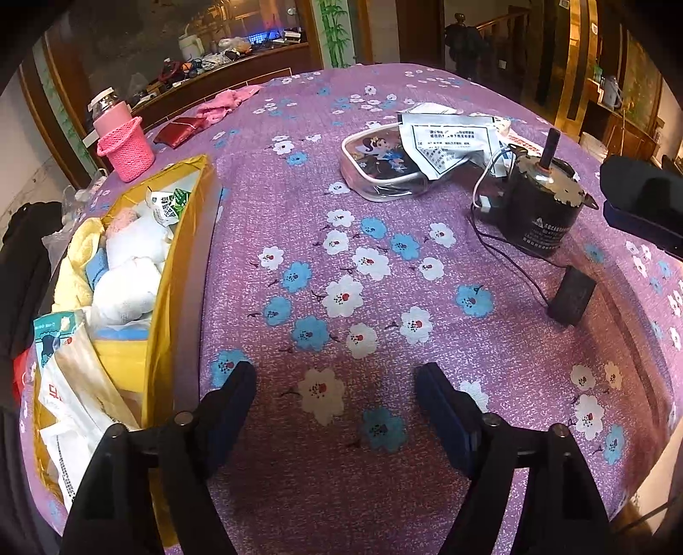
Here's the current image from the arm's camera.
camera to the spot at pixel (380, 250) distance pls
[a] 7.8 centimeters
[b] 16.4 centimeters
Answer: [b] 16.4 centimeters
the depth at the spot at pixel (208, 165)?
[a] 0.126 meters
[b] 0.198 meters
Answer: [b] 0.198 meters
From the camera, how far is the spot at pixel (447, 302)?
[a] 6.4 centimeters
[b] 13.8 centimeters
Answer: [b] 13.8 centimeters
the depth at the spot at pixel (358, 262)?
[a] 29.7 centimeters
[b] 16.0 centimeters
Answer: [b] 16.0 centimeters
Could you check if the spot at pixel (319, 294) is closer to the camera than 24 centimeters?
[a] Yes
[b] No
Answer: [a] Yes
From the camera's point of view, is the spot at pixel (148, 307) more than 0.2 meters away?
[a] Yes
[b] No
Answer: [b] No
